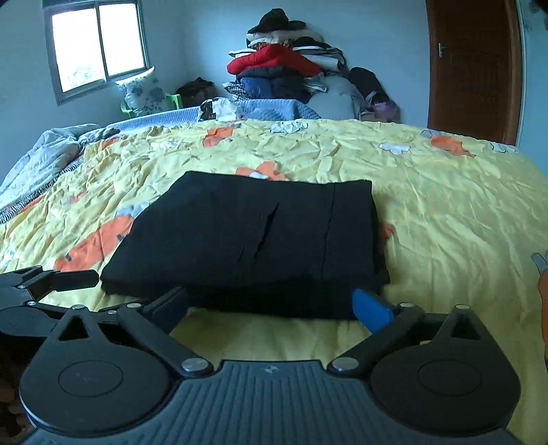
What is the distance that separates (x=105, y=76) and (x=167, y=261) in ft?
8.274

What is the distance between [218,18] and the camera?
2001 millimetres

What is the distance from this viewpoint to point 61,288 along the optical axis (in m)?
0.176

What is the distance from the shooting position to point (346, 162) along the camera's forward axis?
40.2cm

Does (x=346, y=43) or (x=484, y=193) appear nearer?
(x=484, y=193)

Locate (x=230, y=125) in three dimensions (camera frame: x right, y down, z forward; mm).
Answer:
(-123, -310, 709)

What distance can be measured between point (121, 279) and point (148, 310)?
0.158 m

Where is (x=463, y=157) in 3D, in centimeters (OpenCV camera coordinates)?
(36.4, -13.8, 37.4)

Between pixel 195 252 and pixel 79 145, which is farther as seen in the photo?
pixel 79 145

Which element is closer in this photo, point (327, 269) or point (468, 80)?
point (327, 269)

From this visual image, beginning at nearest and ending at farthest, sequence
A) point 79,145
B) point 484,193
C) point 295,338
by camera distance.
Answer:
point 295,338
point 484,193
point 79,145

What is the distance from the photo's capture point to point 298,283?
188 mm

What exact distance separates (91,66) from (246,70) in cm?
148.1

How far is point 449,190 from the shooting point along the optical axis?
0.989 feet

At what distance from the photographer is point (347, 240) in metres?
0.215

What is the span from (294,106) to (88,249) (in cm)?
89.5

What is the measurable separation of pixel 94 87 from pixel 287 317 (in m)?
2.552

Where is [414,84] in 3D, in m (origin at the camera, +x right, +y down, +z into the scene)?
(1.253, -1.280, 1.725)

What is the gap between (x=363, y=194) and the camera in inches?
10.06

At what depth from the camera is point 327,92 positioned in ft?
5.576

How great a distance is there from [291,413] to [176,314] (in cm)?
8.7

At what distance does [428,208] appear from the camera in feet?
0.905

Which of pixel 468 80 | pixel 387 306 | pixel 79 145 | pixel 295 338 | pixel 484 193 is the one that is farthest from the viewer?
pixel 468 80
